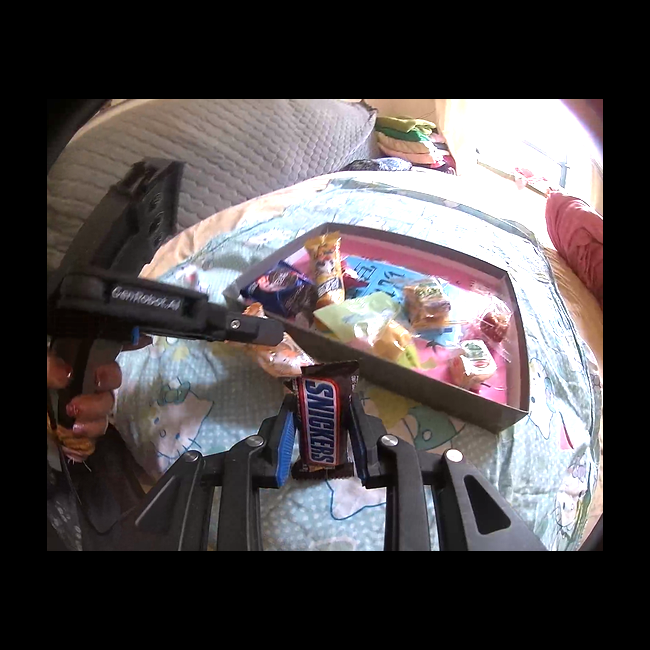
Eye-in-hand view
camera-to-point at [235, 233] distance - 387 millimeters
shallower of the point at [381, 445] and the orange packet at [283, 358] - the point at [381, 445]
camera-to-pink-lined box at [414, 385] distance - 138 millimeters
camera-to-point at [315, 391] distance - 95 millimeters
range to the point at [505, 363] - 146 millimeters
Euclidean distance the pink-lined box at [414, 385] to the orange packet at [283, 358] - 92 millimeters
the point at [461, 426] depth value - 127 millimeters
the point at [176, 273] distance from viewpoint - 317 millimeters
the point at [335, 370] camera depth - 100 millimeters
